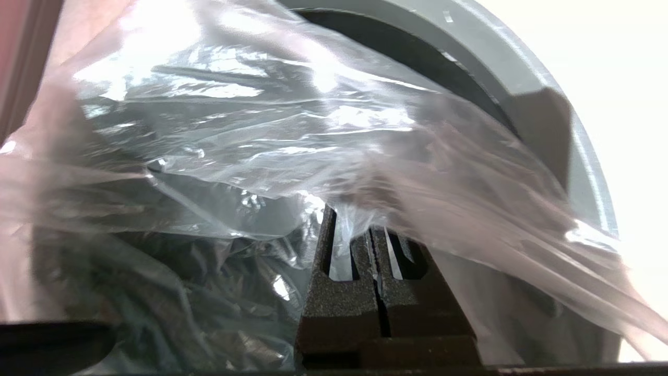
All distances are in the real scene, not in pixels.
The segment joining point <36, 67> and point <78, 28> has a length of 11.0 centimeters.
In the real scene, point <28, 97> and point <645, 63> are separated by 85.2 centimeters, point to point.
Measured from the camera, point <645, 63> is 29.6 centimeters away.
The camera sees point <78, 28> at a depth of 54.7 centimeters.
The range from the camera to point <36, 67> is 57.5 centimeters.
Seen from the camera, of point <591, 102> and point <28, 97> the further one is point <28, 97>.
